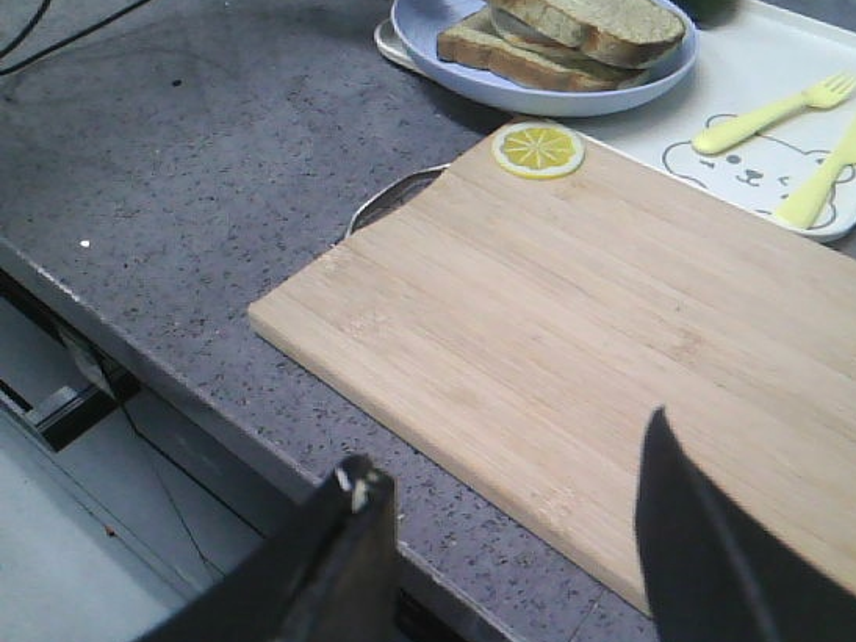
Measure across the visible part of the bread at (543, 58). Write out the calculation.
Actual size ≈ 13.8 cm
Opposite edges: (447, 28), (629, 85)
Apparent size = sqrt((629 - 447)^2 + (85 - 28)^2) = 191 px
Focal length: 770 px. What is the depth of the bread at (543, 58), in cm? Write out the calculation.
Distance = focal length * actual size / apparent size = 770 * 13.8 / 191 = 55.6 cm
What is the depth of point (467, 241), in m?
0.43
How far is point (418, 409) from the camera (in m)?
0.35
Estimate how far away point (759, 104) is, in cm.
56.5
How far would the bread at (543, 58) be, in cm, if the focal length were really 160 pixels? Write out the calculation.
Distance = focal length * actual size / apparent size = 160 * 13.8 / 191 = 11.6 cm
